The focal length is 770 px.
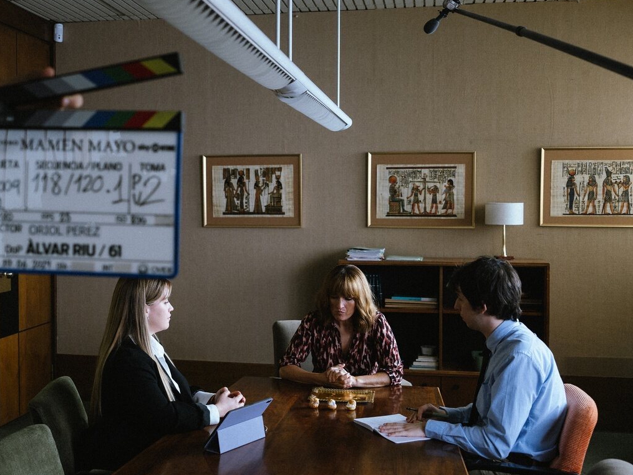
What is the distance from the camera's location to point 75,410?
3.18 m

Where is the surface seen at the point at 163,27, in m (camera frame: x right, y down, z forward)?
(-1.29, -1.76, 6.34)

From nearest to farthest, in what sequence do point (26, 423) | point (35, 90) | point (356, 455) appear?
point (35, 90) < point (356, 455) < point (26, 423)

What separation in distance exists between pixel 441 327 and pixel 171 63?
4.79 meters

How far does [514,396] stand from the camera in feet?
9.21

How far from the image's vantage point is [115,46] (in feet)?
21.2

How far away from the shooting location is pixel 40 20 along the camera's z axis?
6.23m

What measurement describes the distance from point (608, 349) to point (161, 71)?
5.63 m

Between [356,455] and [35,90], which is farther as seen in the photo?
[356,455]

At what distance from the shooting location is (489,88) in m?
6.12

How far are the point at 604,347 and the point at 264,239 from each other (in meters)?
2.76

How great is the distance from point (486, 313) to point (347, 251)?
10.2 ft

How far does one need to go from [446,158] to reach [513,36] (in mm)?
1046

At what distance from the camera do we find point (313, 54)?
6270mm

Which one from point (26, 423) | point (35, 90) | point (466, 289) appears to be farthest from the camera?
point (26, 423)

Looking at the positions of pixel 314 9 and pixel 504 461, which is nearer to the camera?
pixel 504 461

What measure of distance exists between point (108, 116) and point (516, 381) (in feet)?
6.64

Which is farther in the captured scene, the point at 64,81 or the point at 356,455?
the point at 356,455

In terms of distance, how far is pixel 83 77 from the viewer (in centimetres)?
115

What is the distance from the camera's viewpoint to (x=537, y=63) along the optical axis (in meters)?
6.07

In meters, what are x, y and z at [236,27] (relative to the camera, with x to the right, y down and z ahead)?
(-0.22, -0.57, 2.05)

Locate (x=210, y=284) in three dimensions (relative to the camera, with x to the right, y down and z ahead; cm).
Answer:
(-90, 39, 640)

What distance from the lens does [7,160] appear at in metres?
1.21
